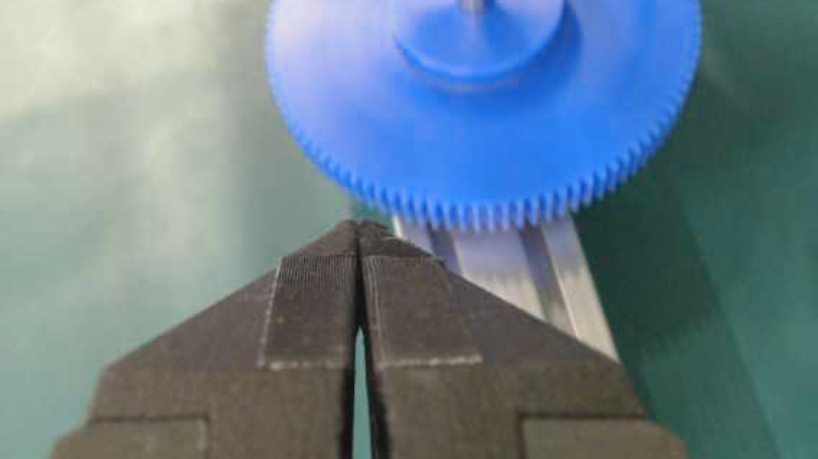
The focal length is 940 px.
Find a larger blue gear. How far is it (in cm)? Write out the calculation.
Location: (454, 120)
Edge pixels: (267, 47), (699, 47)
Size in the image = 699 − 267 = 432 px
Physical size ≈ 14.4 cm
Distance = focal length × physical size ÷ size in the image = 940 × 14.4 ÷ 432 = 31.3 cm
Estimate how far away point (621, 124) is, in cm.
29.6
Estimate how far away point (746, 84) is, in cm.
35.9
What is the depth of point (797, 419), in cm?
30.4
